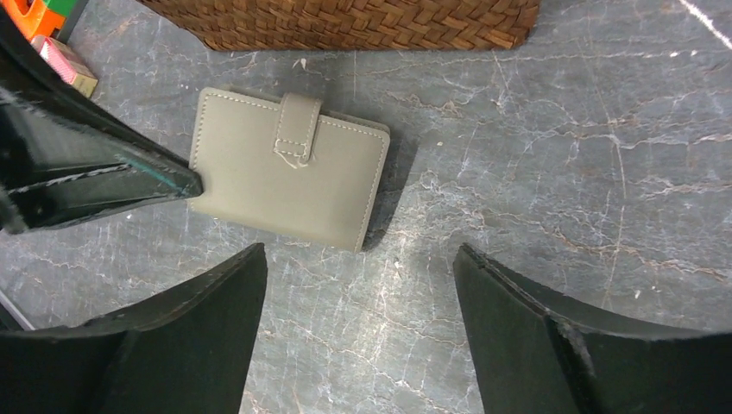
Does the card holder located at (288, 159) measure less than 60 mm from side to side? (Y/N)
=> N.
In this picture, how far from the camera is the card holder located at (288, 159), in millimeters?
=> 203 mm from the camera.
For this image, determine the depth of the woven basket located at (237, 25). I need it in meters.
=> About 0.251 m.
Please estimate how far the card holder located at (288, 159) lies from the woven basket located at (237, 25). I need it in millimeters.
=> Best guess: 117 mm.
